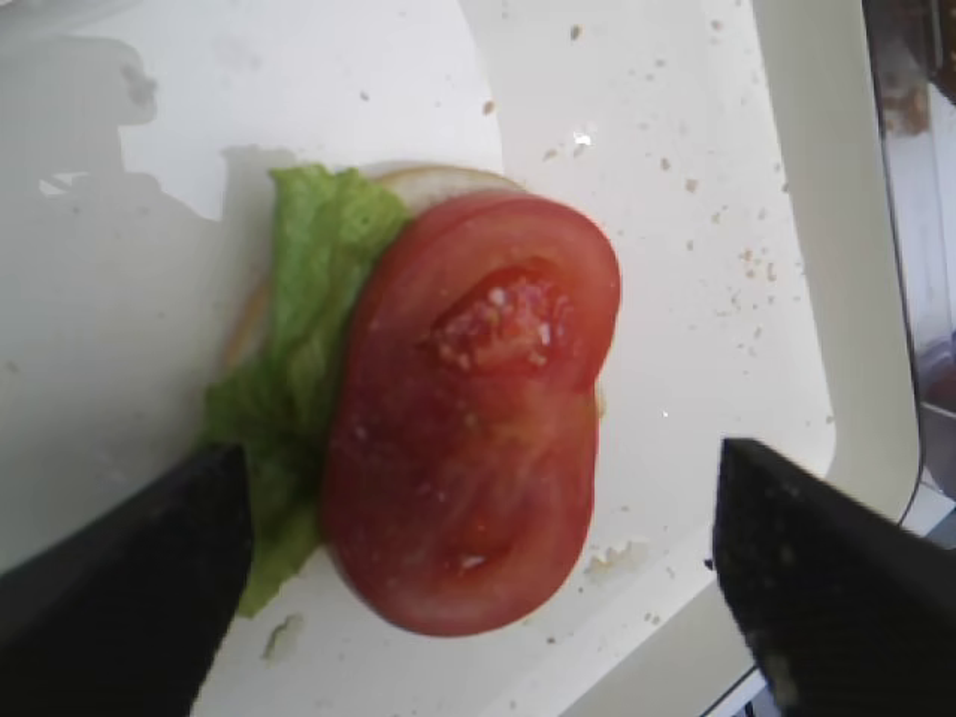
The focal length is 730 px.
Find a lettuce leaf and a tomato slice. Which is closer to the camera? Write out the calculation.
Lettuce leaf: at (336, 220), depth ≈ 12.3 cm
Tomato slice: at (459, 484), depth ≈ 14.4 cm
Compare the depths: 12.3 < 14.4
Closer: lettuce leaf
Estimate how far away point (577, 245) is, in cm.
15.0
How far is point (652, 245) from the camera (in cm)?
18.9
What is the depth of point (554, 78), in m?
0.16
